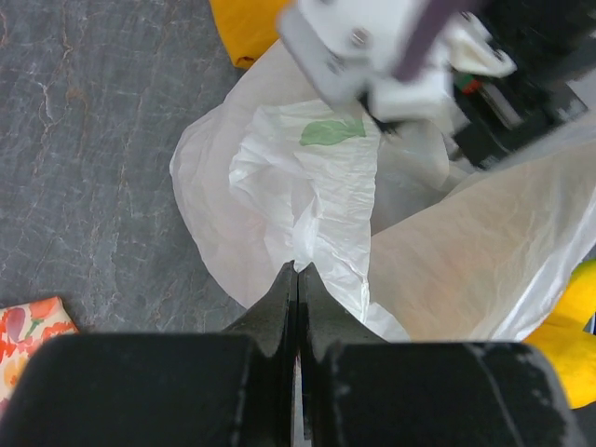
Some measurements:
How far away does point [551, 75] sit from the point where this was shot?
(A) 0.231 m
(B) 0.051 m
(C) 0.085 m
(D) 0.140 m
(D)
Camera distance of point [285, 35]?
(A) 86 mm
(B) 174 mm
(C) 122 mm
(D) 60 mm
(C)
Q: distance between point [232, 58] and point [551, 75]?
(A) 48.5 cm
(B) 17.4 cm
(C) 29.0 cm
(C)
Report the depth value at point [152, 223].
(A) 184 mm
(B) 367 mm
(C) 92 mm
(B)
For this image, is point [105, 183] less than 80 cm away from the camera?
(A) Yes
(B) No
(A)
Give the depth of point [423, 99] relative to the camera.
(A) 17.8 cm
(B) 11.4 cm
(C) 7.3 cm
(B)
